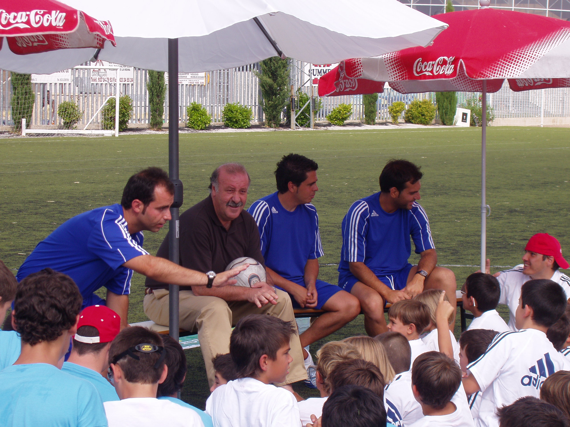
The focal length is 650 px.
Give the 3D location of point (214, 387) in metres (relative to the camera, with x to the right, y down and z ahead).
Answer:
(-0.36, 0.89, 3.32)

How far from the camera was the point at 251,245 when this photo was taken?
4.36m

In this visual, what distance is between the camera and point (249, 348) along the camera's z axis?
276 cm

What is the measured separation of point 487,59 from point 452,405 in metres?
2.15

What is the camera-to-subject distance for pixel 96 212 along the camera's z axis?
136 inches

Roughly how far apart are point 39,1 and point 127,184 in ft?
3.65

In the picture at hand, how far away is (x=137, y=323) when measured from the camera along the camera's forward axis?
4285mm

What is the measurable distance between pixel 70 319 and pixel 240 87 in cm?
3386

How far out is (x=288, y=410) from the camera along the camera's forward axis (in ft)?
8.32

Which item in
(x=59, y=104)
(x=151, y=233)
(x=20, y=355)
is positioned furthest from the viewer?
(x=59, y=104)

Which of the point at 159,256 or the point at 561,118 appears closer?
the point at 159,256

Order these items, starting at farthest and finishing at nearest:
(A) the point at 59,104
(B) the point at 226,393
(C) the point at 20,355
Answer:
(A) the point at 59,104, (B) the point at 226,393, (C) the point at 20,355

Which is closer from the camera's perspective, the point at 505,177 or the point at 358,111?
the point at 505,177

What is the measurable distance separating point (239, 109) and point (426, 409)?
3124 cm

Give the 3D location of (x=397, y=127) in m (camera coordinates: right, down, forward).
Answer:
(6.52, -4.98, 37.78)

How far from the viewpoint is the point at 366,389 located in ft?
7.27

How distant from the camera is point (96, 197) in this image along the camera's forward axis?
10.9m

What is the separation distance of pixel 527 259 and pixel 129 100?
26810 millimetres

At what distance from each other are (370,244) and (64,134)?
2334 cm

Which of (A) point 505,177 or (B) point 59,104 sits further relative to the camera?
(B) point 59,104

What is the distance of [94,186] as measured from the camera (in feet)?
40.0

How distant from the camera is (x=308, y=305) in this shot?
4586mm

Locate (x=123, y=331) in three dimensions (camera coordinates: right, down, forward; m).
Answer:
(-0.63, 0.46, 2.54)
